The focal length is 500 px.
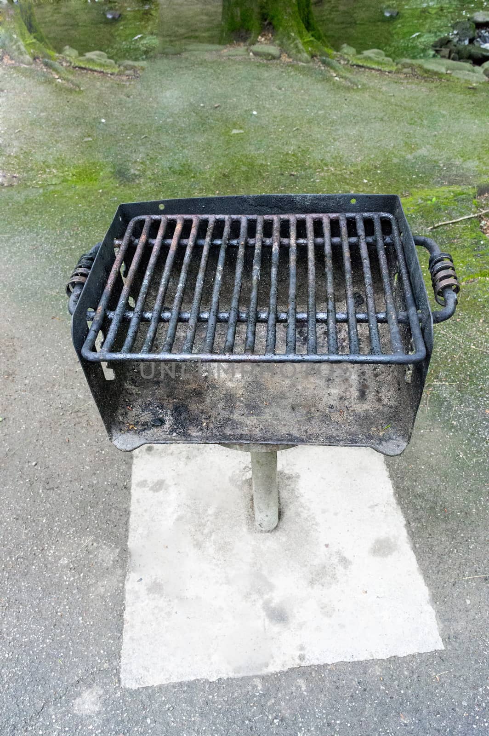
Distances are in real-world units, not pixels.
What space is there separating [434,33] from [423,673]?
38.2 feet

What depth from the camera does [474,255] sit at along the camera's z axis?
432cm

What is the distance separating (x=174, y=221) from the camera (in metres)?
2.34

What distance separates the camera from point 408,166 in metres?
5.58

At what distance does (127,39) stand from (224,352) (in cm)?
1056

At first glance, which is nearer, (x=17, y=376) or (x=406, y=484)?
(x=406, y=484)

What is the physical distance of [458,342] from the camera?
3734 millimetres

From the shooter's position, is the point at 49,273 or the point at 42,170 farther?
the point at 42,170

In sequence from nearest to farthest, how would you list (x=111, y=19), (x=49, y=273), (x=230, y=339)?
(x=230, y=339), (x=49, y=273), (x=111, y=19)

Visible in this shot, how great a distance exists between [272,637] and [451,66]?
8.24 meters

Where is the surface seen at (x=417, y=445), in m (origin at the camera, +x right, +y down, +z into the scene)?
(1.09, 0.49, 3.18)

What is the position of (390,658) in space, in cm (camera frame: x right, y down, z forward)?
(69, 136, 236)

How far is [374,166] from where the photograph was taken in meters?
5.62

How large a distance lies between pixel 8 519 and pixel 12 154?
4.80 metres

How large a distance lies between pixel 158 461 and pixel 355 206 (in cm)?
191

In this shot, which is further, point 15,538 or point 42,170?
point 42,170

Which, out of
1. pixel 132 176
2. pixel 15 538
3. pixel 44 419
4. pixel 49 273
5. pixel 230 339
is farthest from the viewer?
pixel 132 176

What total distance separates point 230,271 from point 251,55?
7095 millimetres

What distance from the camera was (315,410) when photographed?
6.61 feet

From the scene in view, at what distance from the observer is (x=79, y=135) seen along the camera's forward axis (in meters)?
6.36

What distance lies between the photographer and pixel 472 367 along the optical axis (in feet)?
11.7

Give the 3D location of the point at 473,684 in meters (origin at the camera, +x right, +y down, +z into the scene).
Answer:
(1.03, 1.43, 2.27)

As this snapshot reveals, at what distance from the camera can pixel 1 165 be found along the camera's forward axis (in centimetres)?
584
